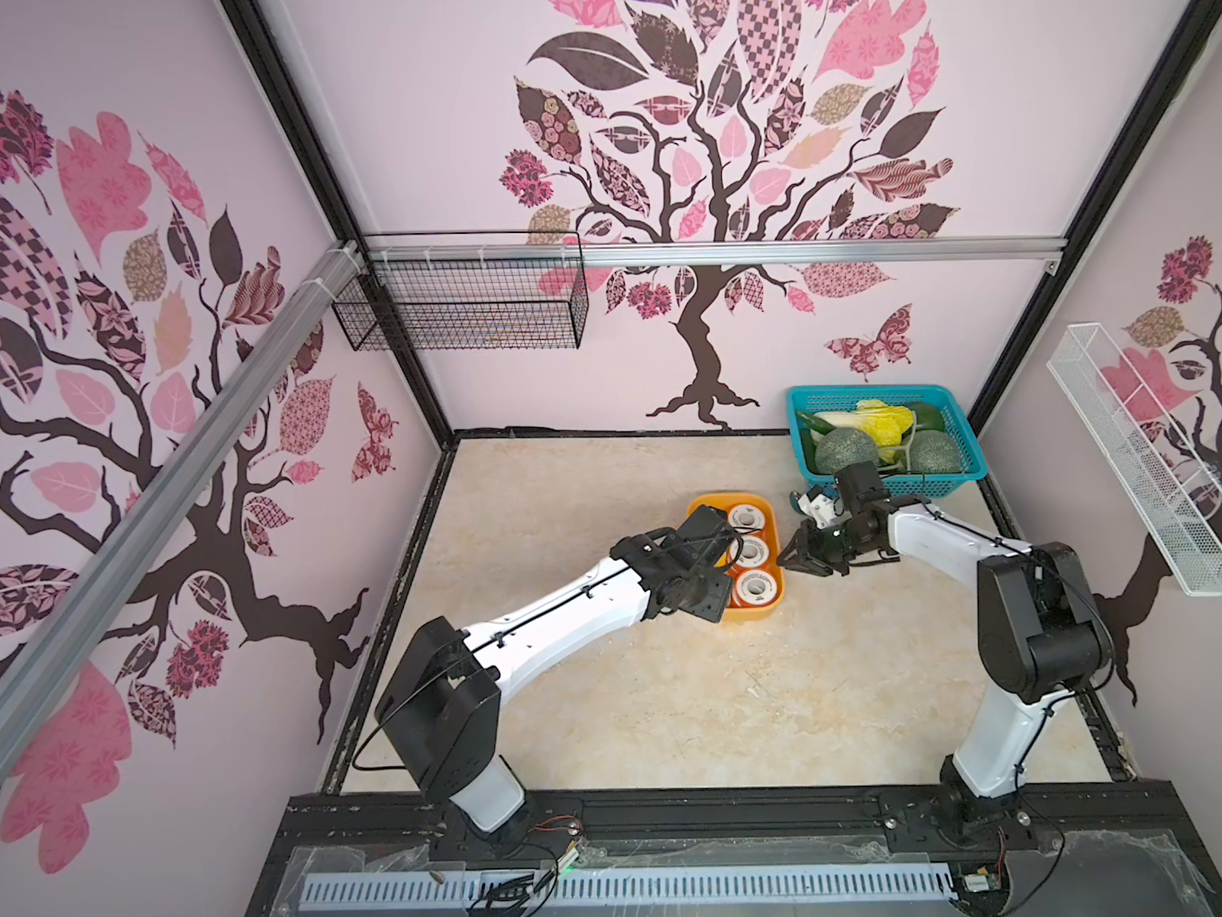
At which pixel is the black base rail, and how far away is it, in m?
(1064, 852), 0.728 m
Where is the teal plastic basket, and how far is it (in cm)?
(803, 398), 118.3 cm
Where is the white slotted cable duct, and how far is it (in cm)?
(801, 884), 71.6 cm
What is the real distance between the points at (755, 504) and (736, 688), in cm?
33.2
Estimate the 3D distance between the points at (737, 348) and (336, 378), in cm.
72.1
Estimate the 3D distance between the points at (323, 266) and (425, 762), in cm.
76.7
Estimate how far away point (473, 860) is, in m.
0.727
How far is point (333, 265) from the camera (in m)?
0.845
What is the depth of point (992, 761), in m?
0.605
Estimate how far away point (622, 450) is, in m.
1.210
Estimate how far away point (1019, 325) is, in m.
1.058
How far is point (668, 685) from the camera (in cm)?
88.1
